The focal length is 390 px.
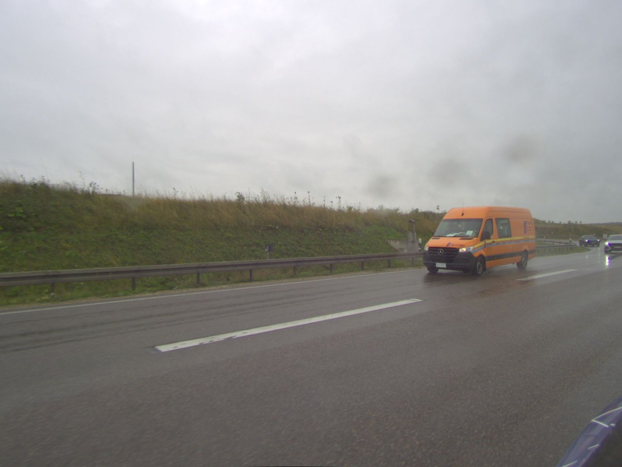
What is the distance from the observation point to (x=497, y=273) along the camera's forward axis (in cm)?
1466

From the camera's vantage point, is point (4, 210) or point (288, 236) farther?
point (288, 236)

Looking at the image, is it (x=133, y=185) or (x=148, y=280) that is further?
(x=133, y=185)

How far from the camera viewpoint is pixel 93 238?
1345cm

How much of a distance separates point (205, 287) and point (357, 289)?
175 inches

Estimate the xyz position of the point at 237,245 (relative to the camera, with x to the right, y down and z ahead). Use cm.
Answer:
(-325, 51, 1687)

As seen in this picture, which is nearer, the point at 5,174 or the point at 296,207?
the point at 5,174

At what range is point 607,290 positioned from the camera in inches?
397

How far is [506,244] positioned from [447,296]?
784 cm

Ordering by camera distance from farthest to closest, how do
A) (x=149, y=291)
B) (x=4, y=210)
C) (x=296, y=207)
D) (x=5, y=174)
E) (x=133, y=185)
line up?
(x=296, y=207), (x=133, y=185), (x=5, y=174), (x=4, y=210), (x=149, y=291)

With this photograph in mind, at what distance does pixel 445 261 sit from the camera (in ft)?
46.9

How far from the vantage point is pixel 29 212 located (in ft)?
42.1

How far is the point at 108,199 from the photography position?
1569cm

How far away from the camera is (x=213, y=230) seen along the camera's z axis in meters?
17.2

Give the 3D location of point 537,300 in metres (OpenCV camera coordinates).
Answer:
(4.91, 1.40, 8.65)

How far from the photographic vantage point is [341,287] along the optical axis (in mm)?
10714

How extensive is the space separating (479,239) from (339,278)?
5.40 metres

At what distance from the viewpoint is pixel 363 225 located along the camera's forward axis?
25.2 meters

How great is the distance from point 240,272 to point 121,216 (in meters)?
5.20

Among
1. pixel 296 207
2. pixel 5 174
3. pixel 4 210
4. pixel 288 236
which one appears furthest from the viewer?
pixel 296 207

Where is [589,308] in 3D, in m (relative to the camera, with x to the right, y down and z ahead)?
(5.34, 1.39, 7.67)

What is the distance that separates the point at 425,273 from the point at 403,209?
20.6m

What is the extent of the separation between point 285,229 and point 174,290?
32.8ft
